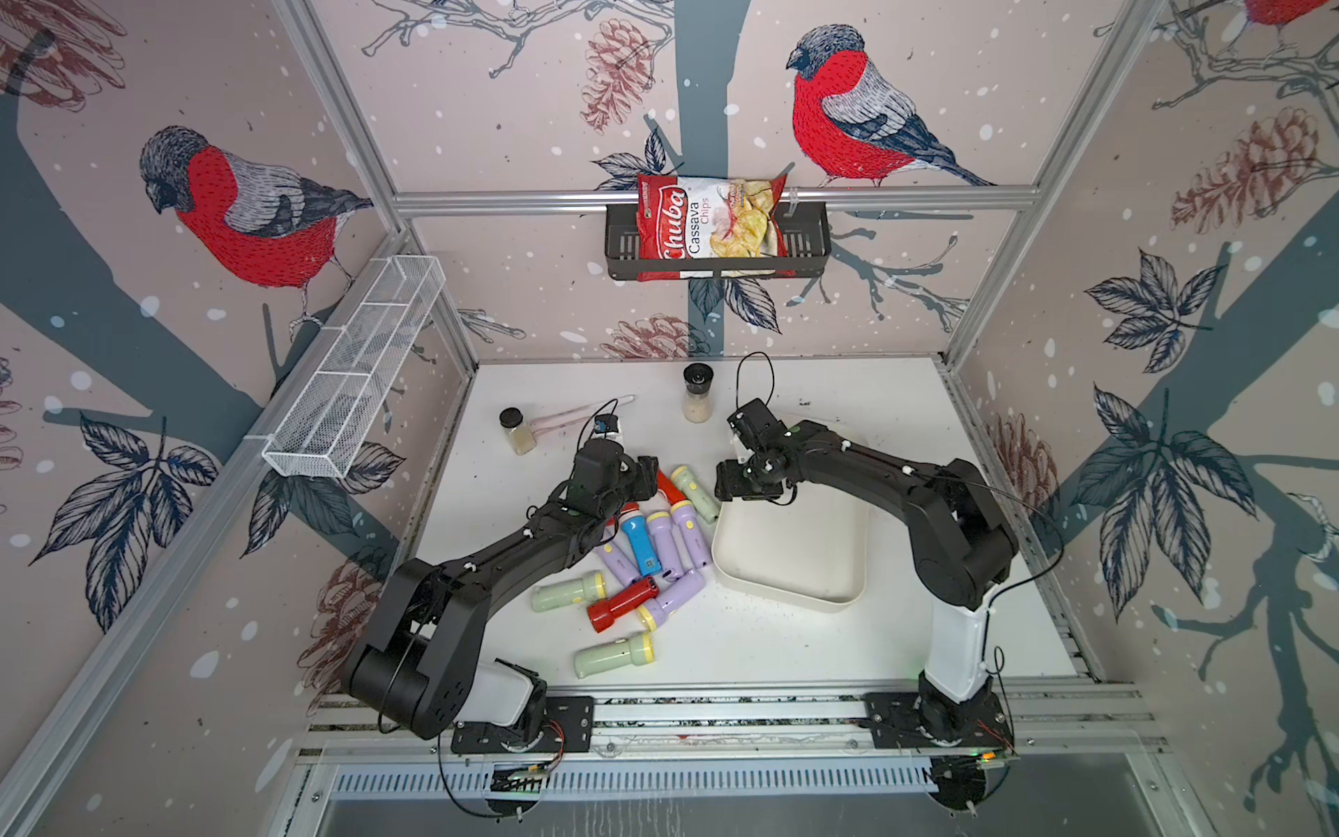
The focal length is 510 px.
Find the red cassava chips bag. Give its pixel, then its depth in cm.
(678, 215), 88.6 cm
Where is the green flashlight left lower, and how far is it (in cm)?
(592, 585), 84.7 cm
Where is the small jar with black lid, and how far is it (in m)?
(522, 436), 1.019 m
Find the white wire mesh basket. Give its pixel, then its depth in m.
(365, 342), 0.836 m
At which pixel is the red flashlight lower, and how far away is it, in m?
(602, 615), 0.817 m
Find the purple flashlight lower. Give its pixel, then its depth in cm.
(672, 596), 83.9 cm
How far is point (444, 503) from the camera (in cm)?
99.8
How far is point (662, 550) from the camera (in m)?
0.894
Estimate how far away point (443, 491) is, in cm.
103.0
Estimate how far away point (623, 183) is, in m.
0.958
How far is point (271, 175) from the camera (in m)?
0.706
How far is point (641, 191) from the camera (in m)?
0.882
